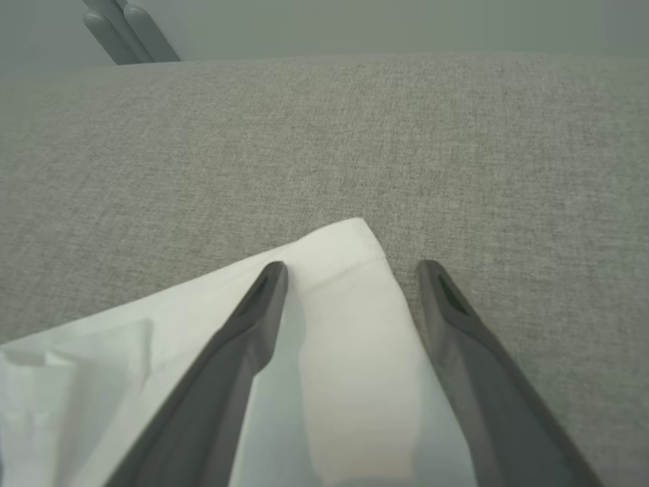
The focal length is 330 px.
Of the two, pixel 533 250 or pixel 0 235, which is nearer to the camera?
pixel 533 250

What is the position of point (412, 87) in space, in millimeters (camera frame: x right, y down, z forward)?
(42, -75, 158)

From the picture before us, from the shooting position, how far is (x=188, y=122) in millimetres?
169

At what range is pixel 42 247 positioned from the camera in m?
0.14

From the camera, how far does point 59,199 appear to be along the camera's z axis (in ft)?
0.51

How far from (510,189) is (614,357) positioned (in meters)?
0.07

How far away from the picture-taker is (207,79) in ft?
0.61

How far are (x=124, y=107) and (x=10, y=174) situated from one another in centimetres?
6.5

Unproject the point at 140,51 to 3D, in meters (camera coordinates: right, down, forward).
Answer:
(-0.302, -0.317, 0.553)

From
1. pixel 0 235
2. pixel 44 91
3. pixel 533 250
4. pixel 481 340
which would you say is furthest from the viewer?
pixel 44 91

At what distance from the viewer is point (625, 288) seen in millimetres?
102

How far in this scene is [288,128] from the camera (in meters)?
0.16

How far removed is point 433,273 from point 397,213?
3.9cm

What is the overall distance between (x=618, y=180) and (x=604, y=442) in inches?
3.60

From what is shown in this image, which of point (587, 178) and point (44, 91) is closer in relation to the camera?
point (587, 178)

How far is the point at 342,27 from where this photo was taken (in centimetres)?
42.5

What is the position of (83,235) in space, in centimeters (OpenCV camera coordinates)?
(-10.1, -0.4, 14.4)

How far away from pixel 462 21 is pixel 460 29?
0.033ft

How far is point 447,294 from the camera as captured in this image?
87mm

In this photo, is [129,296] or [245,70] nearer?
[129,296]

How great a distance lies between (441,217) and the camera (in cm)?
12.3

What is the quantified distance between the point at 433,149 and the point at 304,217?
61mm

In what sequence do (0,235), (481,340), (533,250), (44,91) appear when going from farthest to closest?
(44,91)
(0,235)
(533,250)
(481,340)
